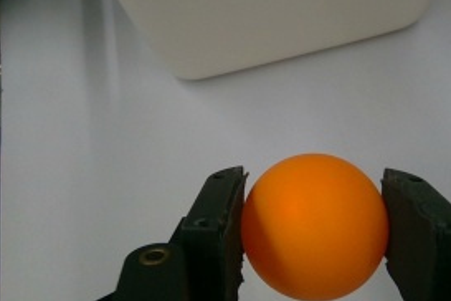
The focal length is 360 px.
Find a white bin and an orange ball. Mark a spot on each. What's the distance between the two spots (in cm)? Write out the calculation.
White bin: pixel (225, 22), depth ≈ 25.3 cm
Orange ball: pixel (314, 227), depth ≈ 8.2 cm
Offset across the image ≈ 12.5 cm
Depth offset = 25.3 - 8.2 = 17.1 cm
Total distance = sqrt(offset across the image^2 + depth offset^2) = sqrt(12.5^2 + 17.1^2) = 21.2 cm
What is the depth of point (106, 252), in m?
0.272
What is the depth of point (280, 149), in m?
0.293
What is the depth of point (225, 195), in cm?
8.6
